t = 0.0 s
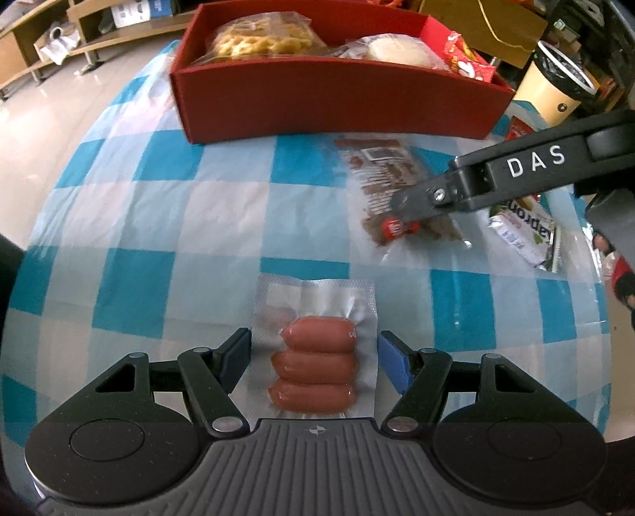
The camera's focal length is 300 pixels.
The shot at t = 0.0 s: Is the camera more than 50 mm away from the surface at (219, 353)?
Yes.
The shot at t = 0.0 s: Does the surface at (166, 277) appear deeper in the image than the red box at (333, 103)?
No.
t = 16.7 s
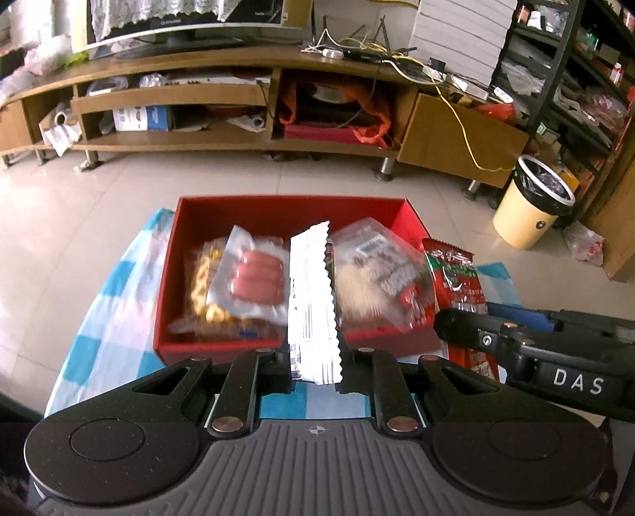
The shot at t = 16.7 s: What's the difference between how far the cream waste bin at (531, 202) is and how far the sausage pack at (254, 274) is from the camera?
~539 mm.
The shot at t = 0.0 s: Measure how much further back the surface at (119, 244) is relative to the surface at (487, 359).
~87 mm.
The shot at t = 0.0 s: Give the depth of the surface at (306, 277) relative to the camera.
~179 mm.
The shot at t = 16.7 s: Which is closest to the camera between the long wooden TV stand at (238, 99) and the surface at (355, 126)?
The long wooden TV stand at (238, 99).
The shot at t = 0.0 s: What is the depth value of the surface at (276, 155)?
~209 mm.
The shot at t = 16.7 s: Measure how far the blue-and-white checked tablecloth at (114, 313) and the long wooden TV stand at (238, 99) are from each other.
~656 mm.
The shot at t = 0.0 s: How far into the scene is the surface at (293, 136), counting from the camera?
~218 mm.
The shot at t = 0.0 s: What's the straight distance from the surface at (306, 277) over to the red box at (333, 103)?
~129 mm.
